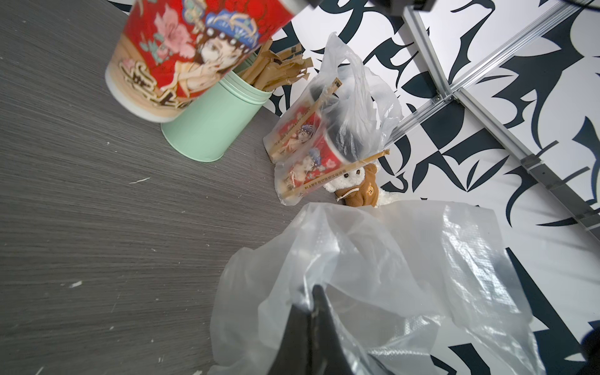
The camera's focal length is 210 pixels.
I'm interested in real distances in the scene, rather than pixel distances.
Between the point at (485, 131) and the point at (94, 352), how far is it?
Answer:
I get 36.0 inches.
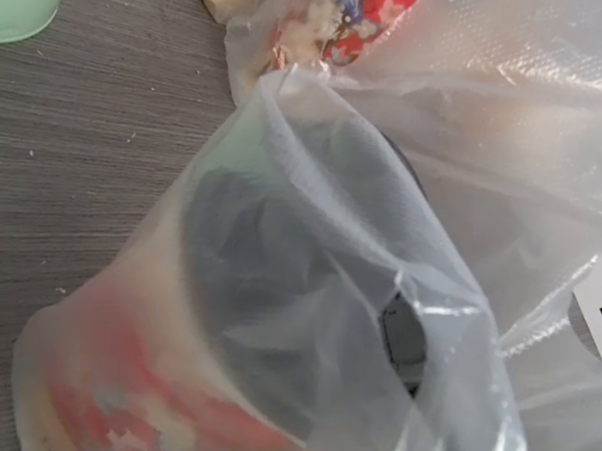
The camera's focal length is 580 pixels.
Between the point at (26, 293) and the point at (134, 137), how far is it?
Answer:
I get 4.4 inches.
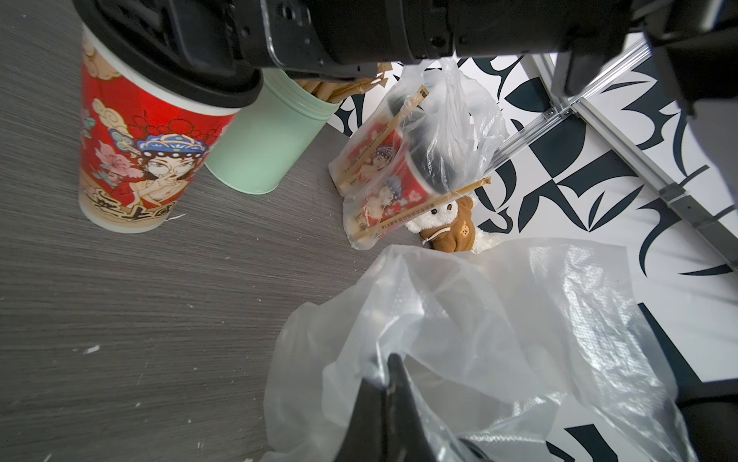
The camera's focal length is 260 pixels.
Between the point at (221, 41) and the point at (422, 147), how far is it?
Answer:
I get 10.5 inches.
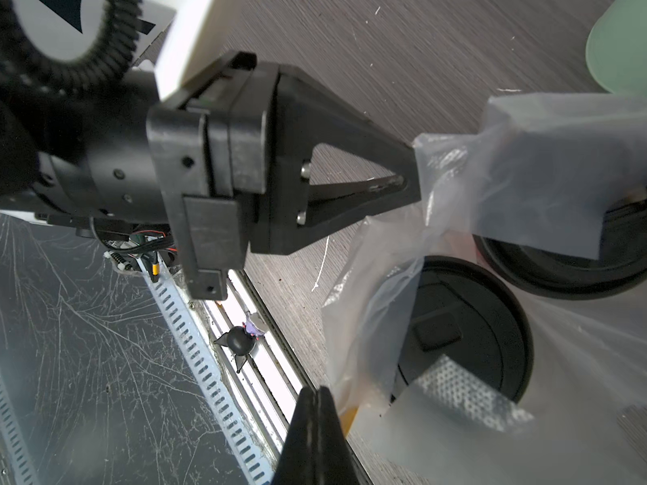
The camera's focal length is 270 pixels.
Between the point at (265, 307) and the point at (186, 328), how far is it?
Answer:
I get 4.6 inches.
